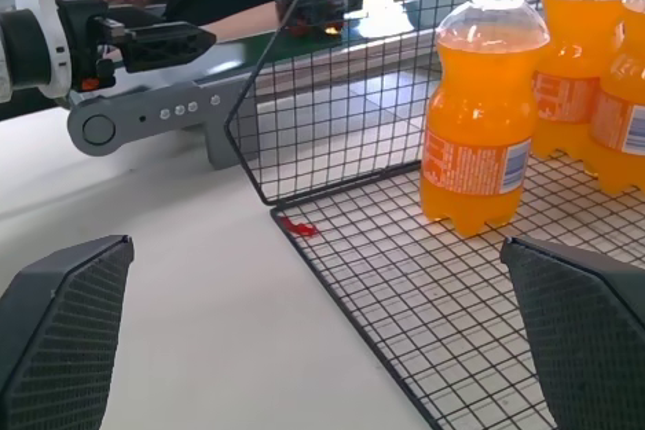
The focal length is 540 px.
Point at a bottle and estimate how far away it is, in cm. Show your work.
Location: (493, 39)
Opposite edges: (440, 86), (534, 97)
Apparent size = √((534 − 440)² + (97 − 86)²) = 95 px
Physical size ≈ 5.1 cm
Depth = focal length × physical size / apparent size = 540 × 5.1 / 95 = 29.0 cm
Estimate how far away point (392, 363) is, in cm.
26.5
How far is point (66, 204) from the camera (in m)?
0.421
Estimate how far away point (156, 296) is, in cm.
32.1
